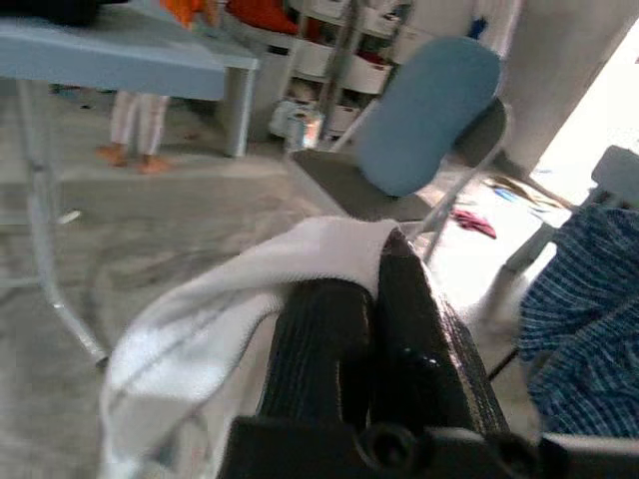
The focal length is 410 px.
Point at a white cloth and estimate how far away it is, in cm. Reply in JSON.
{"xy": [152, 105], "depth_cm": 144.2}
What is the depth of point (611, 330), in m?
0.470
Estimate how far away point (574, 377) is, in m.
0.503
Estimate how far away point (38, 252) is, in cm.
83.8
